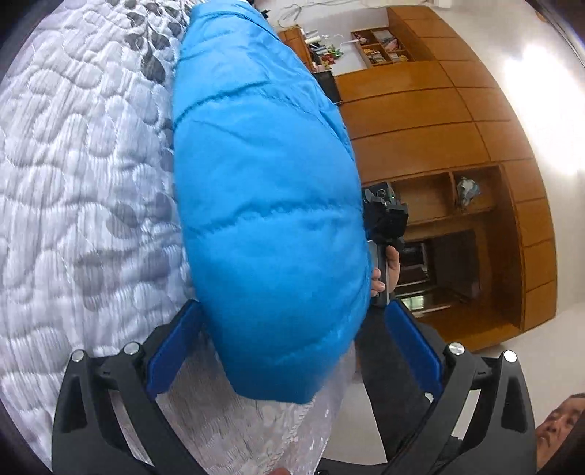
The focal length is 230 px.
Does the camera see the surface at (292, 320) from a shorter distance than the surface at (384, 62)? Reply YES or NO.
YES

How far is the surface at (365, 53) from me, looking through this camera? [centimetres]
196

How far does the surface at (384, 62) sit from the surface at (342, 69)? [centimetres]
56

The surface at (252, 259) from the surface at (407, 82), distance? [centimetres]
210

From this vantage point, how far off is the surface at (423, 107)? [centimetres]
133

Which one is less deep in the scene, the surface at (252, 259) or the surface at (407, 82)?
surface at (252, 259)

From the camera, how far is the surface at (342, 69)? [centimetres]
220

